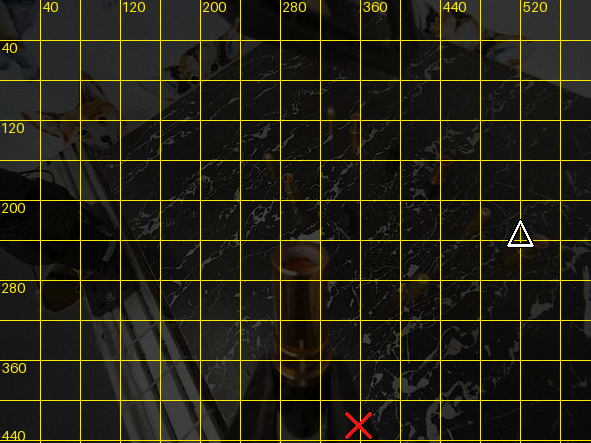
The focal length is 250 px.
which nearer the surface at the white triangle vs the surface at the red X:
the surface at the red X
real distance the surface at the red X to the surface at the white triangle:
0.388 m
